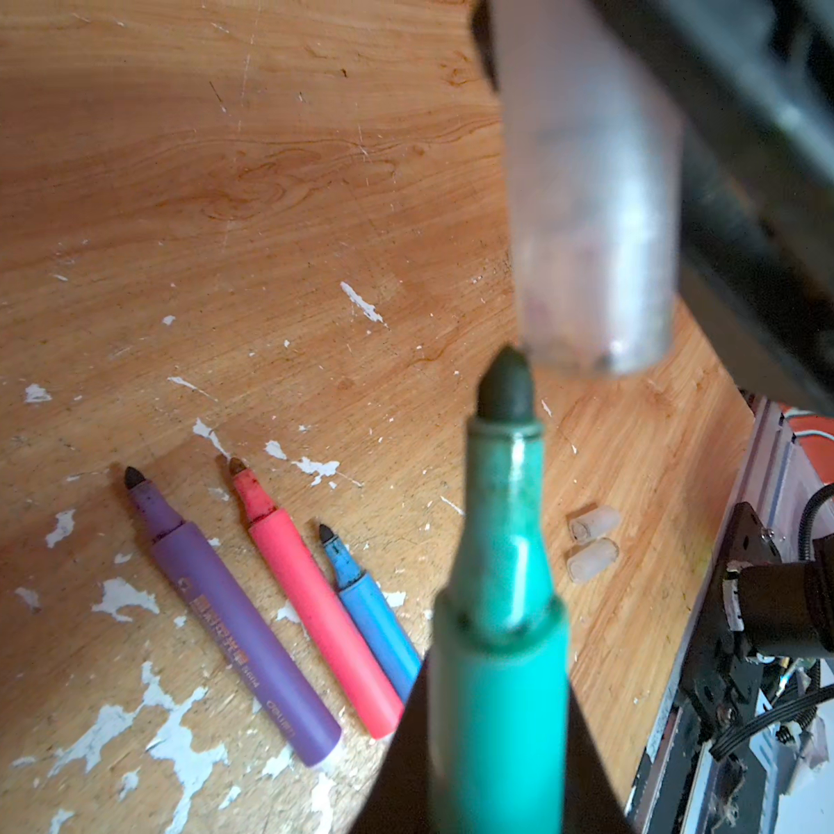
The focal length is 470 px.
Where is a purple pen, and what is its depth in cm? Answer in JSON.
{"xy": [198, 575], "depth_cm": 16.3}
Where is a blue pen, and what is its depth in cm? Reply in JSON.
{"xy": [360, 595], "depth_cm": 19.4}
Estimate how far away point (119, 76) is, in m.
0.216
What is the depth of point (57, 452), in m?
0.161
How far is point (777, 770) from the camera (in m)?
0.348
